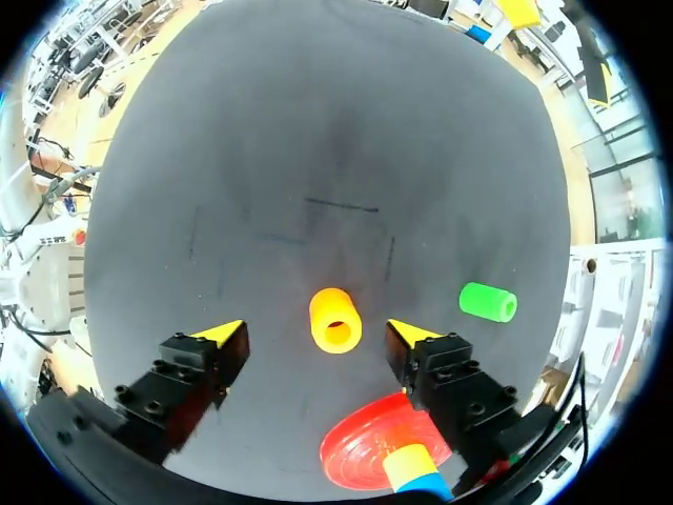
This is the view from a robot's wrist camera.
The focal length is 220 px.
> Is the spot at pixel (348, 285) in front of the spot at pixel (190, 355), as seen from the camera?
no
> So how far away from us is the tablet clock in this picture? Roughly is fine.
no tablet clock in view
